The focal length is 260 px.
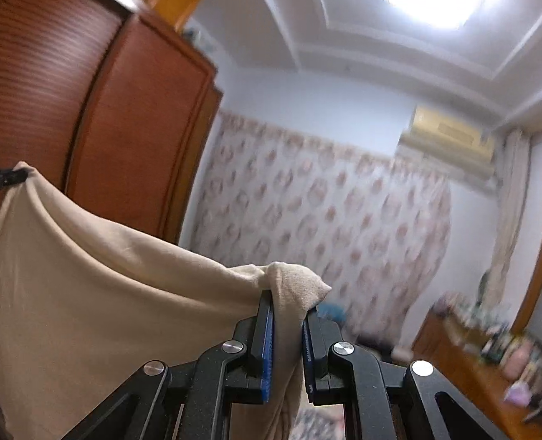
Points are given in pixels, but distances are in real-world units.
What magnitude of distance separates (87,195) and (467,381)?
2.10 metres

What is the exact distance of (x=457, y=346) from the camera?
45.47 inches

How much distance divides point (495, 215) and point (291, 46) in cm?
232.2

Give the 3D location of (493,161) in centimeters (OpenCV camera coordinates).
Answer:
(182.0, -51.2, 149.6)

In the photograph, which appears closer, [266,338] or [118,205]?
[266,338]

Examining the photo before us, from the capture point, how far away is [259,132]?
229.8cm

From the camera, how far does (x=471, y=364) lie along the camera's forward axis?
36.54 inches

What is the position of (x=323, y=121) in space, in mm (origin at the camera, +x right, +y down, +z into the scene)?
(456, -871, 2127)

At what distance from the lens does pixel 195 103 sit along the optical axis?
1.39 metres

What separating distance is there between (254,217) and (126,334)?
7.217 ft

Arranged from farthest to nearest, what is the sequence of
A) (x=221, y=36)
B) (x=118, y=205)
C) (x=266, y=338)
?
(x=221, y=36), (x=118, y=205), (x=266, y=338)

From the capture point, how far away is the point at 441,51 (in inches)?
46.34

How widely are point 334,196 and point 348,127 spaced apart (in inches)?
24.44

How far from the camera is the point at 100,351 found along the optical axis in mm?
110

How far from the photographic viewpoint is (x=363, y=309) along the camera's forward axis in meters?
1.99

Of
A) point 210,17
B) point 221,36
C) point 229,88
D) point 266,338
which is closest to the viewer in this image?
point 266,338

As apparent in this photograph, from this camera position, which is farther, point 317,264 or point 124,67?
point 317,264

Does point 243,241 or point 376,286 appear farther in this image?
point 243,241

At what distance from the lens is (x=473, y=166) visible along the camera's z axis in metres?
1.59

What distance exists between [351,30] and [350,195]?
1339 millimetres

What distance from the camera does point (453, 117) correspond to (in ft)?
5.68

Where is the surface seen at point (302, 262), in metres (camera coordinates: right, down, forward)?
(0.270, 0.367, 2.186)

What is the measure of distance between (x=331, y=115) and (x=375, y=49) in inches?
29.04
